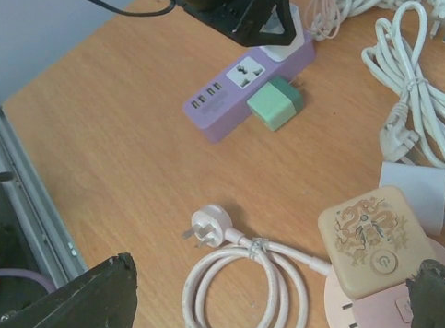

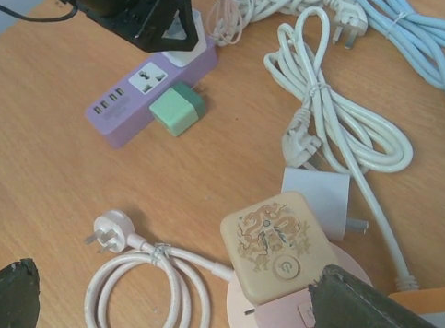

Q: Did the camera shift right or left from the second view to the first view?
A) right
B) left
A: B
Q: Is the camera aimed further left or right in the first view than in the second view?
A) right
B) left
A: B
